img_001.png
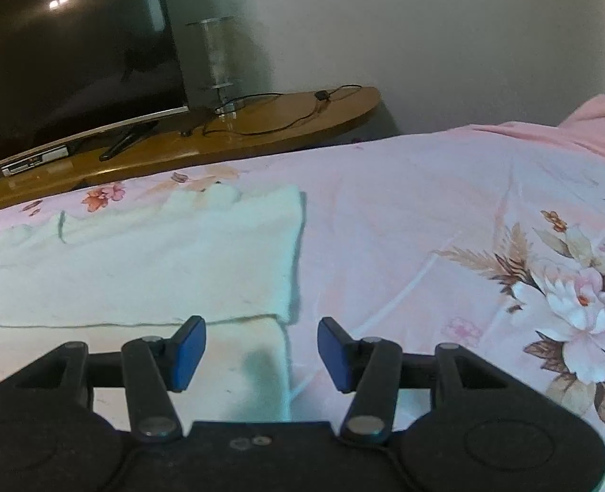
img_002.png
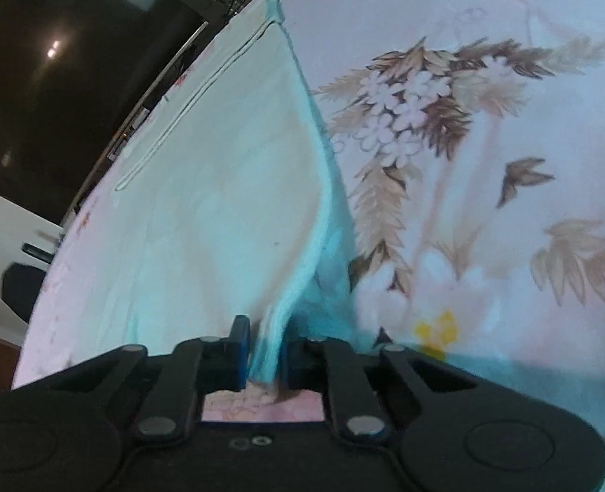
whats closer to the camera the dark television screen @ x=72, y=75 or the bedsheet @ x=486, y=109 bedsheet
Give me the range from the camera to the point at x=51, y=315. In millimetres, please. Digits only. 587
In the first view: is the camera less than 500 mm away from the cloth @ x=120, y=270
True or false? true
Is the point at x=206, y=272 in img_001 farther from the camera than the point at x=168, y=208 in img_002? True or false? false
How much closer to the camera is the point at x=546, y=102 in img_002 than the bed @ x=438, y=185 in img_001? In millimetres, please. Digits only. 224
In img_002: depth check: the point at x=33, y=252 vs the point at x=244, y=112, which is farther point at x=33, y=252
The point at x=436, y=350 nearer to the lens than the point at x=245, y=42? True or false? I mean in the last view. true
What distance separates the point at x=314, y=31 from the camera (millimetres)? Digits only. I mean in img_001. 909
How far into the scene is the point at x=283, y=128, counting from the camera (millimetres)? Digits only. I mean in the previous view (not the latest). 744
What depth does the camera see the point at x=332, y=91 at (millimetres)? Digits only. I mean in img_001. 954
